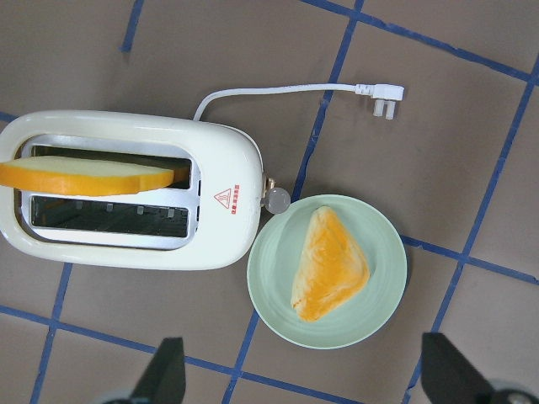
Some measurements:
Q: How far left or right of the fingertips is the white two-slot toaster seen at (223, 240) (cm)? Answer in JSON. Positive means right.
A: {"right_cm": -5.3}
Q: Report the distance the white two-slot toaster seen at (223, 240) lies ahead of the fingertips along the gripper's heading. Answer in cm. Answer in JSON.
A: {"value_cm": 17.6}
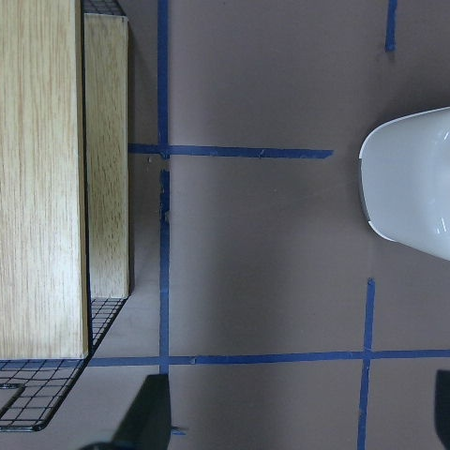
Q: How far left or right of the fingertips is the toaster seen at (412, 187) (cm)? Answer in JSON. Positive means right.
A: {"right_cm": 11.0}
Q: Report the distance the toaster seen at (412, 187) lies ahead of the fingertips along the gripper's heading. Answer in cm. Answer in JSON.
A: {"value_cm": 21.4}
